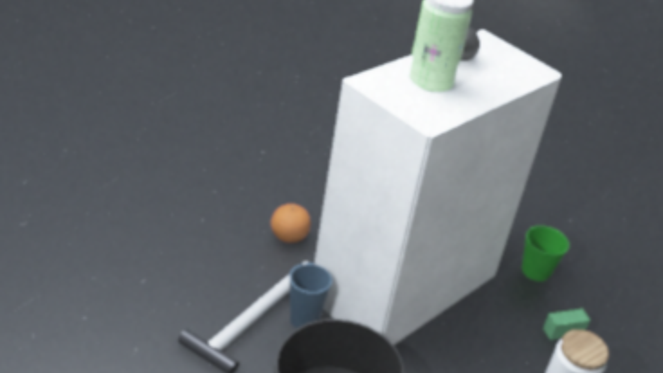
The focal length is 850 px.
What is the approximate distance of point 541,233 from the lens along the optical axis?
5.637ft

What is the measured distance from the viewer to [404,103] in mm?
1281

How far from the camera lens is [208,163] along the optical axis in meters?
1.879

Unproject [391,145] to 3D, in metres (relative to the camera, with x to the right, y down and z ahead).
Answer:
(0.092, -0.062, 1.280)

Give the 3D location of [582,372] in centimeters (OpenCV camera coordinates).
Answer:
(41.1, 30.4, 135.7)

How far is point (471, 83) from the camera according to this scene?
53.44 inches

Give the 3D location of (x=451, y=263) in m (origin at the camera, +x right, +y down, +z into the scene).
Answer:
(0.215, 0.139, 1.514)

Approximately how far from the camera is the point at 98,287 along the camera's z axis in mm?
1552

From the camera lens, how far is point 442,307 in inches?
62.71

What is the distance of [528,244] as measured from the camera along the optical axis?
5.470 ft

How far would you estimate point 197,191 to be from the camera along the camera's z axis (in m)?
1.797

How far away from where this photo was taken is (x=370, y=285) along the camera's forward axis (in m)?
1.443
